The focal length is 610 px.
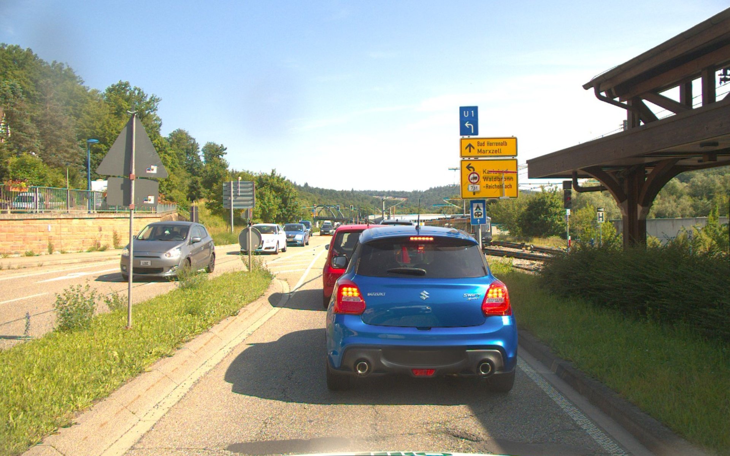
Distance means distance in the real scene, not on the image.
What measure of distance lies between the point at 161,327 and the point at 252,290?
4.12 m

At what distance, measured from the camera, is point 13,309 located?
10795mm

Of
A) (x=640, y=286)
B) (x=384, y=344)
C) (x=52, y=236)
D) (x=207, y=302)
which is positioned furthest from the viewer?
(x=52, y=236)

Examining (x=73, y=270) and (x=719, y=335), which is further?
(x=73, y=270)

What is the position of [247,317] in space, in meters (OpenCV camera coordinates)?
(-1.88, 1.36, 9.38)

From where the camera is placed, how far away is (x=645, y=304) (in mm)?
8659

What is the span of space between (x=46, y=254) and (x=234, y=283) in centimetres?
1598

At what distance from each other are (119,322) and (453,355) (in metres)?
4.72

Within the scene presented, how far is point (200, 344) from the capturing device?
7.15 m

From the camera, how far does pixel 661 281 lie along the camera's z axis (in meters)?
8.47

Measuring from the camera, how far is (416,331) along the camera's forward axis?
5.18m

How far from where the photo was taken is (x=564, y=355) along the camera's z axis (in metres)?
6.59

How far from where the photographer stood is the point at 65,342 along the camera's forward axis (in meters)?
6.58

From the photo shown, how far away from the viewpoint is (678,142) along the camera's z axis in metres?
8.78

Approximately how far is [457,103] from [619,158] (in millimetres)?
8935

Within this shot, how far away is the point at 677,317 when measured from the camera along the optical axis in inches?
324

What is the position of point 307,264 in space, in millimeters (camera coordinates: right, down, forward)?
(-2315, 1397, 22285)

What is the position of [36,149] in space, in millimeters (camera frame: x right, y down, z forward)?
(-38419, -8211, 70492)

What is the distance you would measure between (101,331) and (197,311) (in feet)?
5.36

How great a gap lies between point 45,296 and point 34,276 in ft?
19.0

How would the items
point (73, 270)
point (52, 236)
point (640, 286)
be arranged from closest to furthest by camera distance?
1. point (640, 286)
2. point (73, 270)
3. point (52, 236)

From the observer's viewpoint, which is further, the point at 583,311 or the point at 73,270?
the point at 73,270

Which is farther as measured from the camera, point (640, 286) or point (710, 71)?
point (710, 71)
